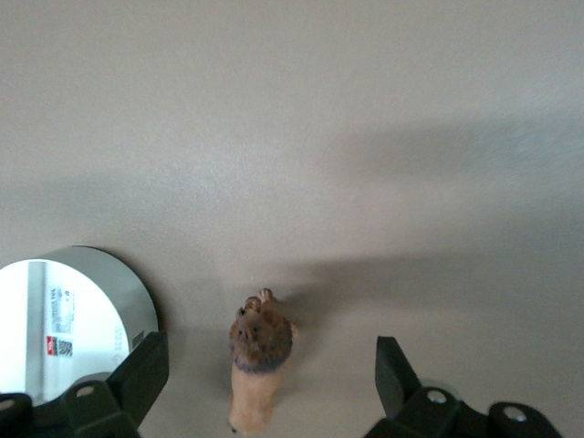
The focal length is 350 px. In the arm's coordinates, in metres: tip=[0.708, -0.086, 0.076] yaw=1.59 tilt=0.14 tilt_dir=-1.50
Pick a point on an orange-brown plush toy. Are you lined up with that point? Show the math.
Orange-brown plush toy: pixel (260, 333)
Spot straight below the gripper: (278, 343)
Gap right in the picture: about -0.009 m
Gap up in the picture: about 0.006 m
Picture right, in the arm's axes = (cos(yaw), sin(yaw)) = (cos(1.59), sin(1.59)) = (-0.019, 1.000)
Picture up, in the arm's axes = (-sin(yaw), cos(yaw)) = (-1.000, -0.019)
Move = gap right * picture right + gap up * picture up = -0.009 * (-0.019, 1.000) + 0.006 * (-1.000, -0.019) = (-0.006, -0.009) m
Target = tip + move = (0.708, -0.086) + (-0.006, -0.009) = (0.702, -0.095) m
Distance to move = sqrt((-0.006)^2 + (-0.009)^2) = 0.011 m
Lined up (within 0.02 m)? 0.011 < 0.02, so yes
